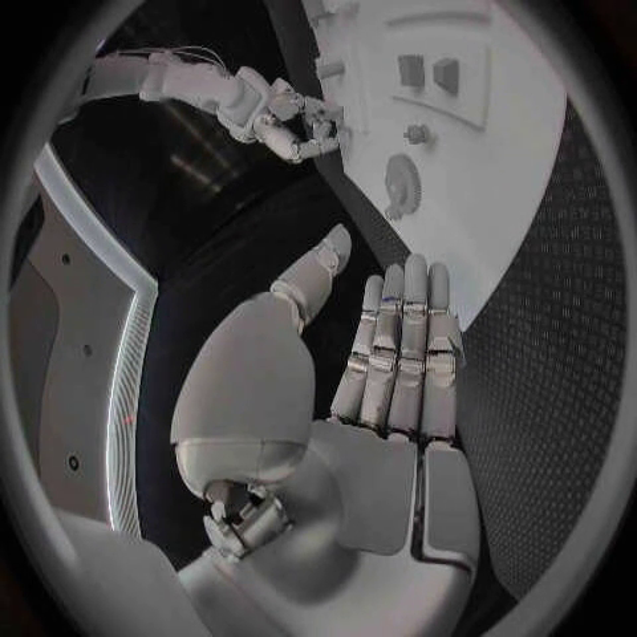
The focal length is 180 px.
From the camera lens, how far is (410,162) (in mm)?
156

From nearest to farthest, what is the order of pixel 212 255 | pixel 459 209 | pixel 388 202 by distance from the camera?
pixel 459 209
pixel 388 202
pixel 212 255

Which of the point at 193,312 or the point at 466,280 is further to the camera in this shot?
the point at 193,312

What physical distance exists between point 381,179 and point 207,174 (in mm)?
1418

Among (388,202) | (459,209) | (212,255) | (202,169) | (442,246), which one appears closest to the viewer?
(459,209)

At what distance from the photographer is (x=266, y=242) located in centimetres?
120.5

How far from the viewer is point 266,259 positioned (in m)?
1.13

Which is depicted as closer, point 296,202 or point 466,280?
point 466,280

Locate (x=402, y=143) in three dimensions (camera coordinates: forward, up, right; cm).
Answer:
(15.5, 16.0, 9.4)

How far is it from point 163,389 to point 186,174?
125.2 cm

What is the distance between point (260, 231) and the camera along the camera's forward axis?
1.27 metres

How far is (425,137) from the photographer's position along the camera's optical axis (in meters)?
0.11

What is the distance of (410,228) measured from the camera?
8.73 inches

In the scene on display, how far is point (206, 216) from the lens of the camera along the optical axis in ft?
4.17

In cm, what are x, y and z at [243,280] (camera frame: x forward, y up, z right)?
(110.3, 19.8, -50.5)

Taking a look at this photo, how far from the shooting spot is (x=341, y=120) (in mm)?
241

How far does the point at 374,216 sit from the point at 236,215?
1.49 meters

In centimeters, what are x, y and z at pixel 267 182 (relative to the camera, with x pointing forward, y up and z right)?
(132.0, 92.6, -45.1)

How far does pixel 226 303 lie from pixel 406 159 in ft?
3.77

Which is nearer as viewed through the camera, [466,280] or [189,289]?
[466,280]

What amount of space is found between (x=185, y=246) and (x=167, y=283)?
0.34m

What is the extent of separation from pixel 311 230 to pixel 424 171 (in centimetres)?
109.7

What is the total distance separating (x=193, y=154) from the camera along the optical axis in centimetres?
87.0
